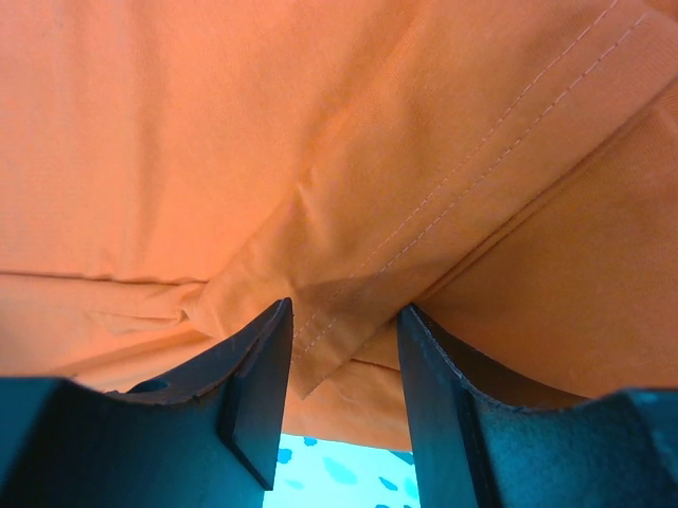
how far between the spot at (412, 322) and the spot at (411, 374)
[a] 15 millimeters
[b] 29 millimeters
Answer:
[a] 15 millimeters
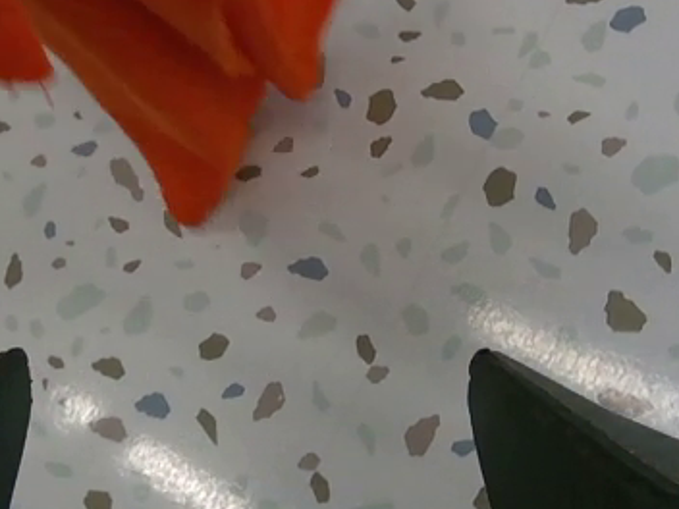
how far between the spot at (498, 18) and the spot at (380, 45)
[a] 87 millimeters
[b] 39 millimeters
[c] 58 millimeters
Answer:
[c] 58 millimeters
